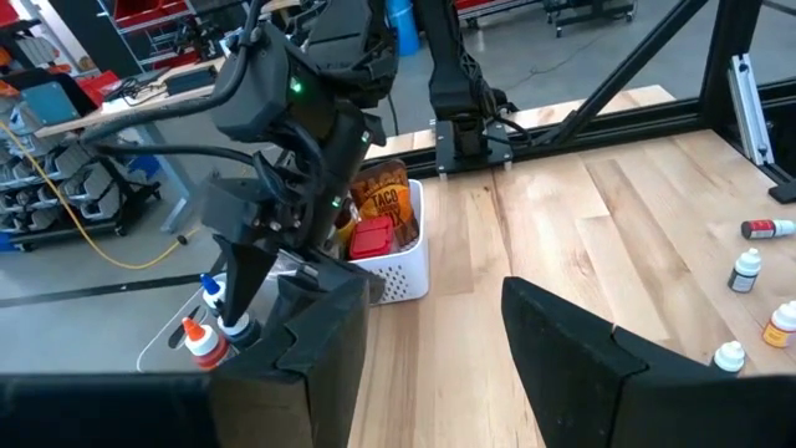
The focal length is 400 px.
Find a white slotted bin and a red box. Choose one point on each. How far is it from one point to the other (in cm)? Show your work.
White slotted bin: pixel (402, 268), depth ~ 45.0 cm
Red box: pixel (371, 238), depth ~ 46.7 cm
Difference across the image ~ 4.9 cm
Depth difference = 46.7 - 45.0 = 1.7 cm
Distance = sqrt(difference across the image**2 + depth difference**2) = sqrt(4.9**2 + 1.7**2) = 5.2 cm
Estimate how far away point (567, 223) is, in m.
0.529
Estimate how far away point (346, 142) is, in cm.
32.6
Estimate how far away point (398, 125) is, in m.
2.777
